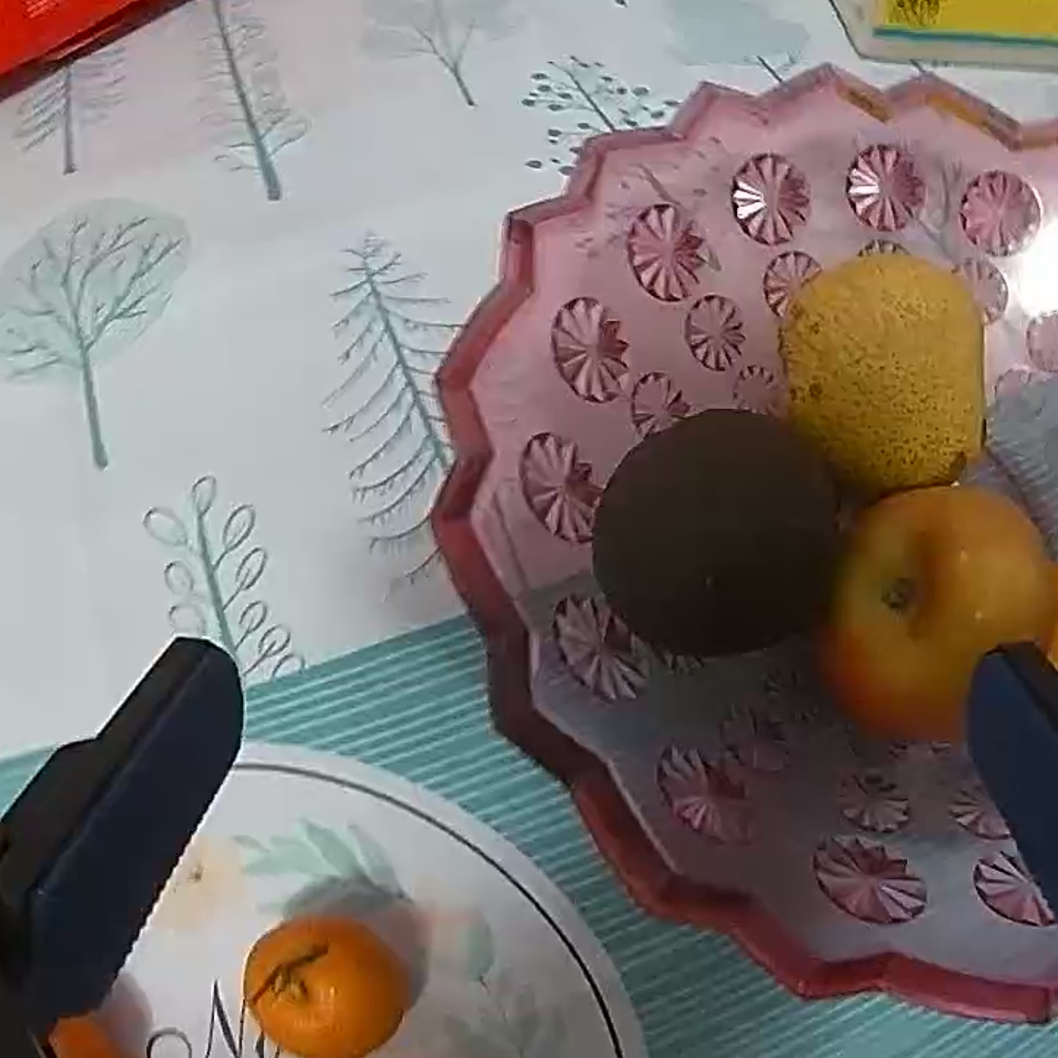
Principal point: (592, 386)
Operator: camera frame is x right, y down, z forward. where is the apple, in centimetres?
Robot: (7.7, 4.8, 19.2)
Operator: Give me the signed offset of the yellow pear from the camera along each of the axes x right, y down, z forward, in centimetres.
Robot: (7.6, -0.6, 22.5)
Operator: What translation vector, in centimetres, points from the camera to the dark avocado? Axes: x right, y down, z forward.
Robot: (2.7, 2.9, 19.0)
